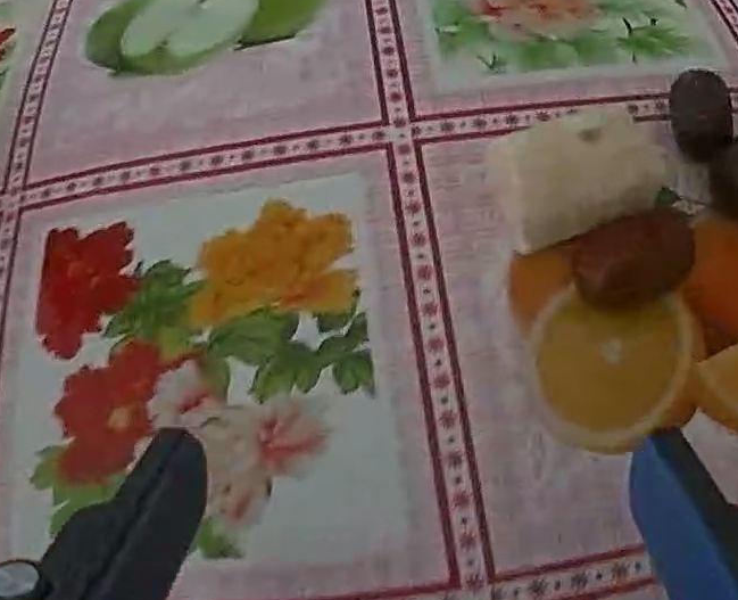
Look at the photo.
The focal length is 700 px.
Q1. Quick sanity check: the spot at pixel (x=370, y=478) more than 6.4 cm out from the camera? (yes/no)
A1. Yes.

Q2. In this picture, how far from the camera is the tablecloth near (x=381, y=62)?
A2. 20.3 cm.

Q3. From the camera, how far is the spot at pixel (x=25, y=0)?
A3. 24.1 cm.

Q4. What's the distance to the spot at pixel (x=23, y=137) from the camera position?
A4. 20.6 cm.

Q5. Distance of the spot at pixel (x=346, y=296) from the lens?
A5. 17.2 cm.

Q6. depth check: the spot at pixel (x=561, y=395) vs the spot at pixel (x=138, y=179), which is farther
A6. The spot at pixel (x=138, y=179).

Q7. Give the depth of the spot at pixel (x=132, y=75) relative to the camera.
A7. 21.1 cm.

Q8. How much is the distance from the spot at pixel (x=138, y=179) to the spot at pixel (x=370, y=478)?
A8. 10.8 cm.

